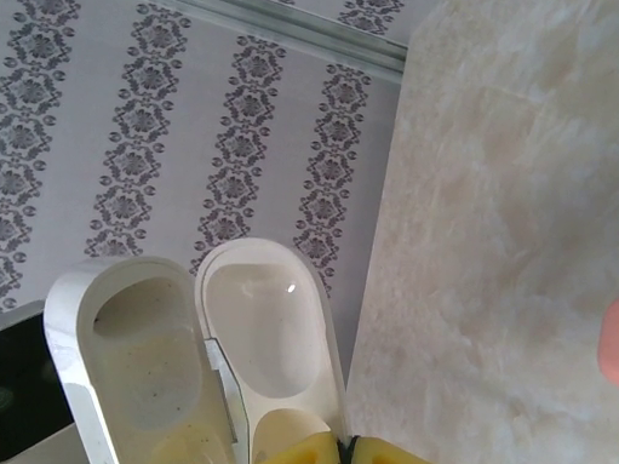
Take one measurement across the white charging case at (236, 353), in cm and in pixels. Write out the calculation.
Actual span ~ 4.8 cm
Opposite edges: (73, 412), (331, 320)
Span in the image = sqrt((331 - 73)**2 + (412 - 320)**2) = 274 px
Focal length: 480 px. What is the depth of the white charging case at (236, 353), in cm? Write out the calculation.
Depth = focal length * actual span / span in the image = 480 * 4.8 / 274 = 8.4 cm
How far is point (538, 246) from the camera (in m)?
0.318
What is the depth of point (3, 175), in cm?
59.5
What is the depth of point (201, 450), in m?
0.088
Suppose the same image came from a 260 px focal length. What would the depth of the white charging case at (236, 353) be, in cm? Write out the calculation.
Depth = focal length * actual span / span in the image = 260 * 4.8 / 274 = 4.6 cm
